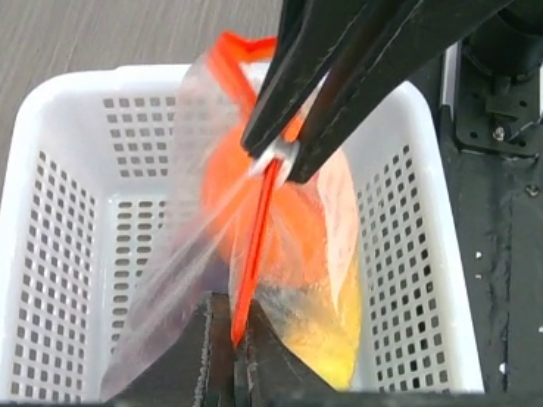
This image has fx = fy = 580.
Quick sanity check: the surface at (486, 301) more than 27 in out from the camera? nope
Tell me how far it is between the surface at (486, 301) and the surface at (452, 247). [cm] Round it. As the crow flies, the surface at (486, 301) to the surface at (452, 247) is 12 cm.
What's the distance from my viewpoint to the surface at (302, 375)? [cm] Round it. The surface at (302, 375) is at a depth of 9 cm.
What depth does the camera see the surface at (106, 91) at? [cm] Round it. Relative to the camera, the surface at (106, 91) sits at a depth of 38 cm.
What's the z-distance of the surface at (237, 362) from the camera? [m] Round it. The distance between the lens and the surface at (237, 362) is 0.10 m.
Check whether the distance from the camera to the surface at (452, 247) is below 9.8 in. nope
